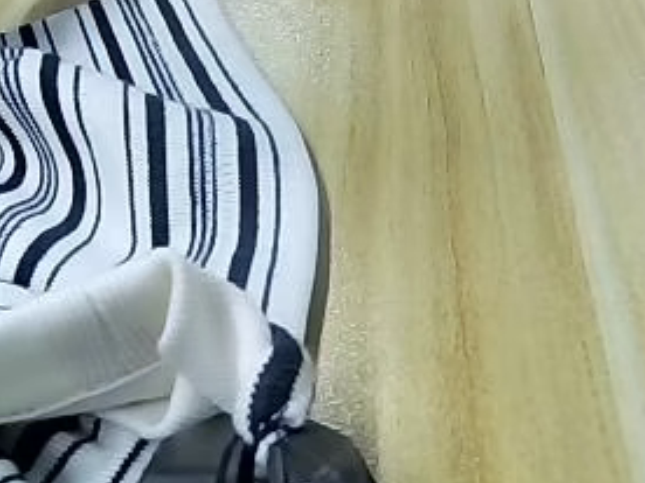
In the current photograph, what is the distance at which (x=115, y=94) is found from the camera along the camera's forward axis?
0.17 meters

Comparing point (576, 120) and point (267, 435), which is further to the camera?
point (576, 120)

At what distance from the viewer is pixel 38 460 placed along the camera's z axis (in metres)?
0.09

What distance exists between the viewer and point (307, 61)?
0.18m

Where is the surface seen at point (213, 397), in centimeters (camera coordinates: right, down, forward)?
(-1.4, 2.0, 8.9)

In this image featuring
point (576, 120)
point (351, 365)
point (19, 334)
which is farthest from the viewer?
point (576, 120)

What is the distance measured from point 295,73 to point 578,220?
81 mm

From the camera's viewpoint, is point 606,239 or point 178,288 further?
point 606,239

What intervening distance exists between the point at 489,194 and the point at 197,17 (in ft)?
0.35

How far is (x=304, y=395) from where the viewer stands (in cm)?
9.2

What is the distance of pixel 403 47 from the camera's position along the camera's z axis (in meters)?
0.18

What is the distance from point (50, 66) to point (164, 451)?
5.05 inches

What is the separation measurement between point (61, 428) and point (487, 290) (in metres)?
0.07

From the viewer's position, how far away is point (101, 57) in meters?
0.19

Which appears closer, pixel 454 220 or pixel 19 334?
pixel 19 334

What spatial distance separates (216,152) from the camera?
0.501 ft

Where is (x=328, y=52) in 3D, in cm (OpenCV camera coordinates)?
(0.1, -4.5, 18.8)

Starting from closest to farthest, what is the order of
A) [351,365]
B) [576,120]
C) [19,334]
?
[19,334] < [351,365] < [576,120]

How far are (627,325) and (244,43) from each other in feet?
0.41

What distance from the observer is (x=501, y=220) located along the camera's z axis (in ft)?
0.44

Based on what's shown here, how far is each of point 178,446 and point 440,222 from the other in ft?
0.25

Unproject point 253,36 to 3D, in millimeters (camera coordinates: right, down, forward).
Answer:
(-18, -51, 198)

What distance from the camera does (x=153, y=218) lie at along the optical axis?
13.8cm
